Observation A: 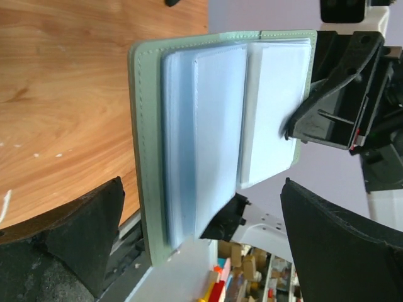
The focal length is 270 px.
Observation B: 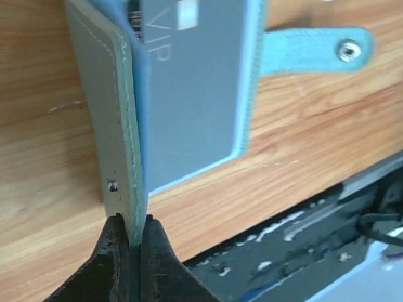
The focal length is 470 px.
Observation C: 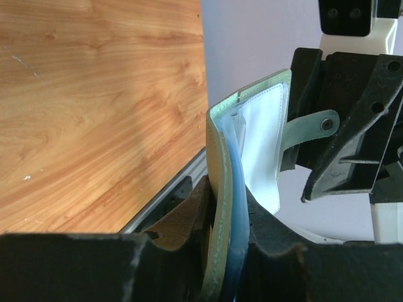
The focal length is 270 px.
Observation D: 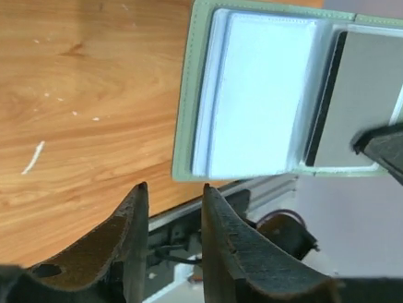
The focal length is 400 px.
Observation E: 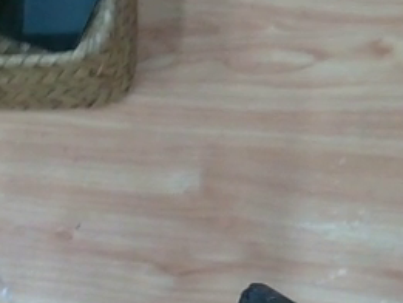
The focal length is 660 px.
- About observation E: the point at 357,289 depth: 32.1 centimeters
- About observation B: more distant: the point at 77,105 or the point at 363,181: The point at 363,181
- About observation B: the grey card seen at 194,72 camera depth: 18.9 centimeters
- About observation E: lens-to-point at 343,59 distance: 35.1 centimeters
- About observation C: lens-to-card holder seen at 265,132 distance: 15.8 centimeters
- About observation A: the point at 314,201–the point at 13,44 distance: 26.3 centimeters
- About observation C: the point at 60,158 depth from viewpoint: 30.6 centimeters
